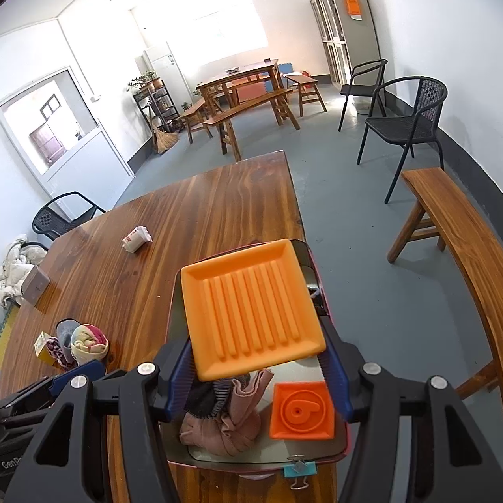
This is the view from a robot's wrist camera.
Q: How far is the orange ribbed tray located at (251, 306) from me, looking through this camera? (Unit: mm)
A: 100 millimetres
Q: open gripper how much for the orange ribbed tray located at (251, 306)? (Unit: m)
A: 0.052 metres
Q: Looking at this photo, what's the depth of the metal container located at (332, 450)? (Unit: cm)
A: 17.2 centimetres
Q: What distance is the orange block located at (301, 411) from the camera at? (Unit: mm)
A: 169 millimetres
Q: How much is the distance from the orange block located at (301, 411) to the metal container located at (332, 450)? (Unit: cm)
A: 7.0 centimetres
